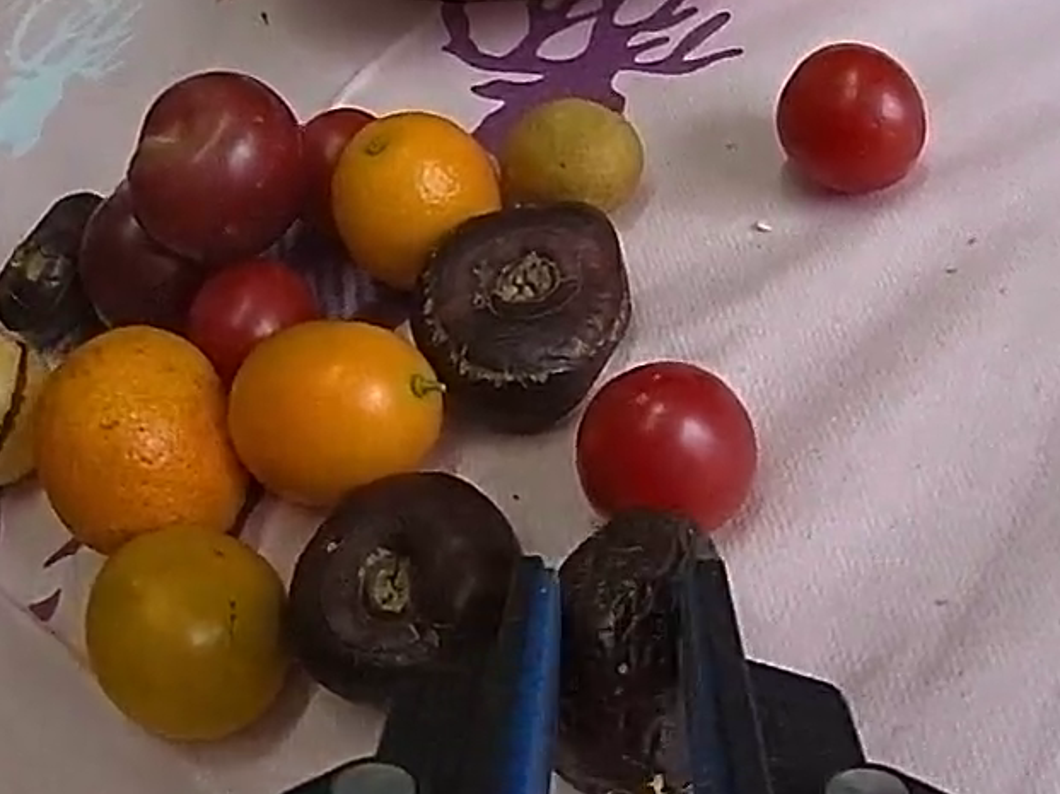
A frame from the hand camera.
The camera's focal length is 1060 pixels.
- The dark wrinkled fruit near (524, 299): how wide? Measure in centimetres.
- About 4.1 centimeters.
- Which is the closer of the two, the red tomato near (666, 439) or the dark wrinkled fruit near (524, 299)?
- The red tomato.
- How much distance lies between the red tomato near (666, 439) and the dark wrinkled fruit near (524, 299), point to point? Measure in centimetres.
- About 4.9 centimeters.
